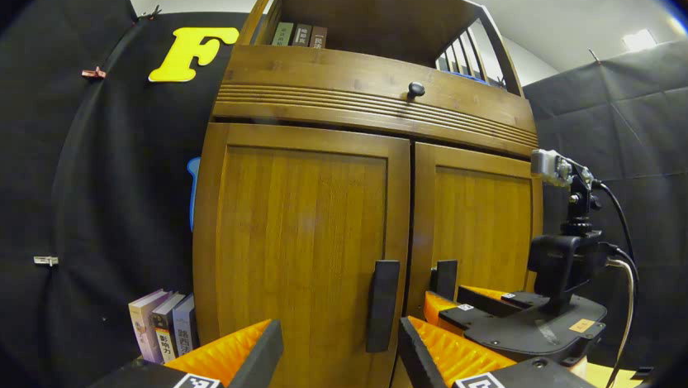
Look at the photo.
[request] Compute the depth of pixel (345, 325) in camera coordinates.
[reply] 32.9 centimeters
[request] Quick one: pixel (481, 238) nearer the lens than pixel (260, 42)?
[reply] Yes
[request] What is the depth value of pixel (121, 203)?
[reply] 62.5 centimeters
